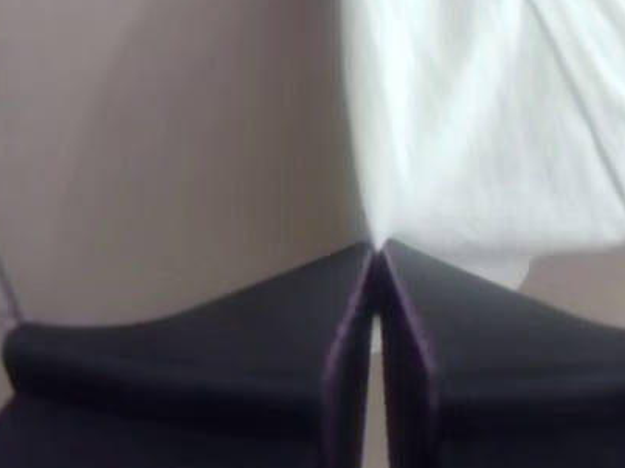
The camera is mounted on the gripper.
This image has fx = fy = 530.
The distance from the camera to the point at (348,168) is 182 millimeters.
Of the point at (337,79) and the point at (180,282), the shallower in depth is the point at (337,79).
Relative to the camera, the point at (228,282) sits at a depth of 214 millimeters.
The point at (211,220) is at a depth of 211 millimeters.
